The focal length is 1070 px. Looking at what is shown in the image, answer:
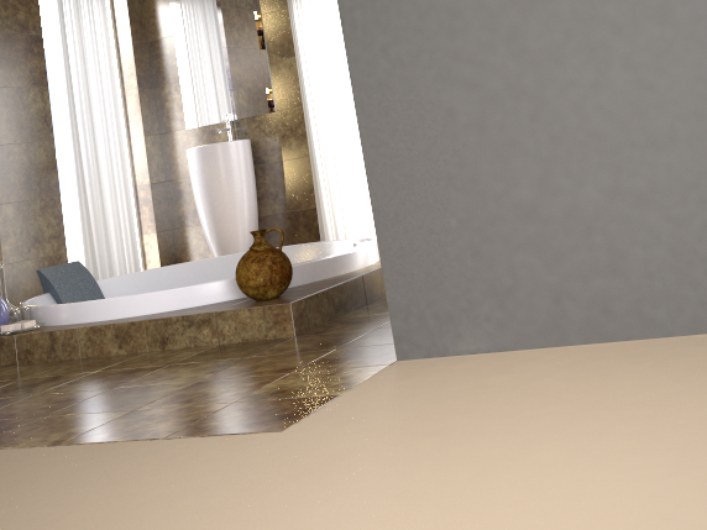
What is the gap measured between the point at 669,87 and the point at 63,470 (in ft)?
5.94

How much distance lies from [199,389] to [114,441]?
1.79 feet

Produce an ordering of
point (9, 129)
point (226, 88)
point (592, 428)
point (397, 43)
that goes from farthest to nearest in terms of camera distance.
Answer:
point (226, 88) → point (9, 129) → point (397, 43) → point (592, 428)

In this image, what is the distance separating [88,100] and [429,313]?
4690 mm

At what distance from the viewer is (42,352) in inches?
186

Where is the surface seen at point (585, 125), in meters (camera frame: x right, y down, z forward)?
(0.65, -0.38, 3.02)

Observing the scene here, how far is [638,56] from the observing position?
9.61ft

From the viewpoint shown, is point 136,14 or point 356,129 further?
point 136,14

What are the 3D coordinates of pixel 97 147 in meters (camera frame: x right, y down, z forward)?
(-1.76, -0.78, 7.38)

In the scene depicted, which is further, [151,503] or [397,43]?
[397,43]

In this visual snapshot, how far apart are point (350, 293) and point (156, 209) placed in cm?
370

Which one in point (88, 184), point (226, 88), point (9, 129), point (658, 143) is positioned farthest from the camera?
point (226, 88)

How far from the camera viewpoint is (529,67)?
120 inches

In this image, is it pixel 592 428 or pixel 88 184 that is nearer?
pixel 592 428

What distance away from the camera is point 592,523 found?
177 cm

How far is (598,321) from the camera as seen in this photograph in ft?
10.2

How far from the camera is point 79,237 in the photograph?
819cm

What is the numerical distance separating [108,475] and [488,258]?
1.21 meters

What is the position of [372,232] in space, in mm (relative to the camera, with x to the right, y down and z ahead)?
(130, -219, 7480)

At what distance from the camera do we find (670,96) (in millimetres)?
2912

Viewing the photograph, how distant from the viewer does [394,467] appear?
2249 mm

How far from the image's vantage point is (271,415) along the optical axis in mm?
2902

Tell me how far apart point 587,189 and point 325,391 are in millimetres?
904
